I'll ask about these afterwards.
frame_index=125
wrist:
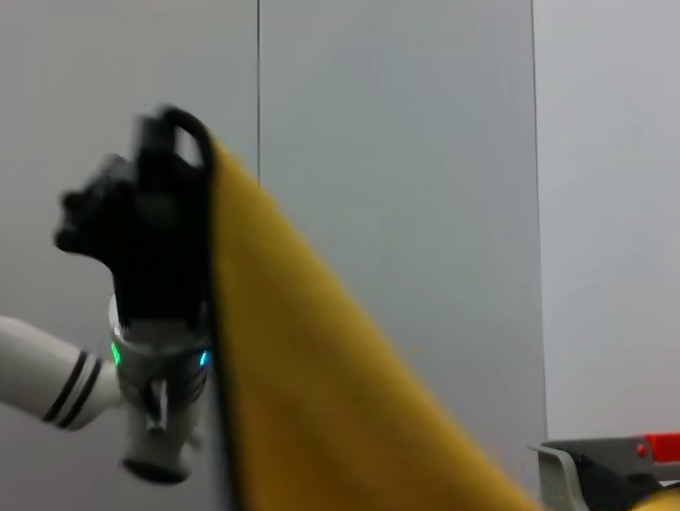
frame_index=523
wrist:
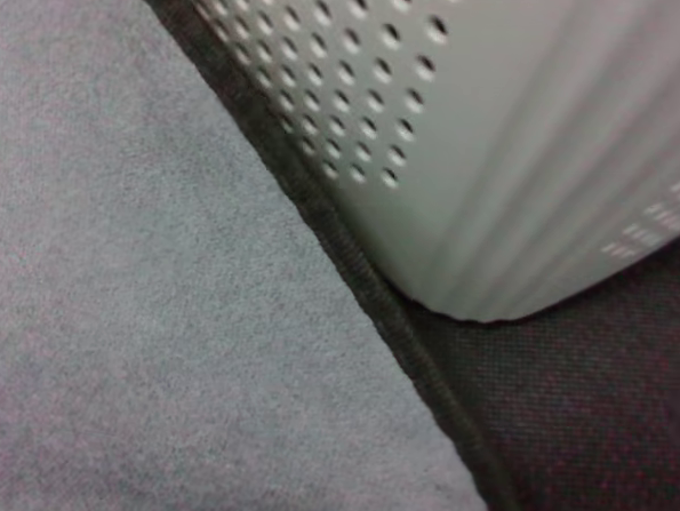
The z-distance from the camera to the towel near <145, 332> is 21.6 cm.
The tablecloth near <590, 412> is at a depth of 21.8 cm.
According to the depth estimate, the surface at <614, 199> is 15.2 cm from the camera.
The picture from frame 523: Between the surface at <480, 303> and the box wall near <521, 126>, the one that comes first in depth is the box wall near <521, 126>.
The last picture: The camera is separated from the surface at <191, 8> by 21.6 cm.
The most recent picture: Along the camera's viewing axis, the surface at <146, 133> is 24.8 cm out.
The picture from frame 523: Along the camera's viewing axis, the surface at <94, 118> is 25.0 cm out.
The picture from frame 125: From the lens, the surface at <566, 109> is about 94.9 cm away.
